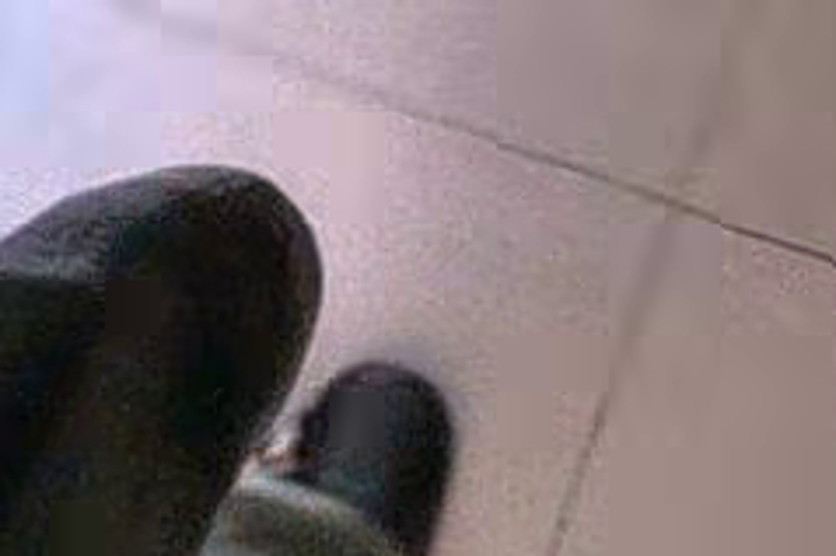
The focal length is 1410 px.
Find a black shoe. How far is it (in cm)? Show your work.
Position in the image: (372, 449)
Edges: (317, 401), (445, 486)
Size in pixels = sqrt((445 - 317)^2 + (486 - 401)^2) = 154 px
True size: about 6.8 cm
Distance = focal length * true size / size in pixels = 1410 * 6.8 / 154 = 62.3 cm
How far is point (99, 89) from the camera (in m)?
0.64
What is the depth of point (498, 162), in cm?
63.9
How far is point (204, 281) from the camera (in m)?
0.09
